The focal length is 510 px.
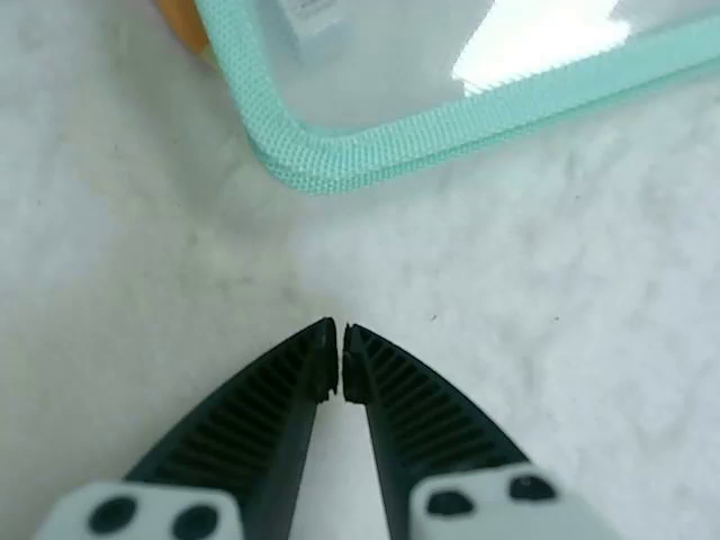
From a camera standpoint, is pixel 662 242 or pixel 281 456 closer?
pixel 281 456

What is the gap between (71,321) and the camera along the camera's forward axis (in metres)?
0.136

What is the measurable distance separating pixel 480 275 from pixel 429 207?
24mm

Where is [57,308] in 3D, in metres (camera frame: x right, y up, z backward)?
(-0.084, -0.010, -0.137)

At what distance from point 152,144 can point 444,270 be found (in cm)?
8.8

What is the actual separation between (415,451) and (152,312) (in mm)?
85

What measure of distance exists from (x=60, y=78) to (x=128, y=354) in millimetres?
80

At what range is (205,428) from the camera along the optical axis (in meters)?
0.094

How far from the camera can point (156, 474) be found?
0.082 metres

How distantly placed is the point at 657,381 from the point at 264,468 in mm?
108

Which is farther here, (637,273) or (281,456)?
(637,273)

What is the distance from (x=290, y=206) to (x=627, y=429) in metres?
0.108

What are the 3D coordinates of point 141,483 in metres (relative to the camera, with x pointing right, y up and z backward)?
(-0.036, -0.033, -0.080)

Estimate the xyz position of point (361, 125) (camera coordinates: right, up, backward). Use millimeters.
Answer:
(-2, 41, -144)

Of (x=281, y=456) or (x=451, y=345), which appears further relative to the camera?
(x=451, y=345)

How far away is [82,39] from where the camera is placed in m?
0.144

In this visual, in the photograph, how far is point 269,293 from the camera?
0.453ft

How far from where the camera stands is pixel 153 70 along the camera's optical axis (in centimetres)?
14.3

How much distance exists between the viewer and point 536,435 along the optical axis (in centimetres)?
13.4

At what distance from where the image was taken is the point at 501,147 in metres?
0.143

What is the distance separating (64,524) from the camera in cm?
6.7
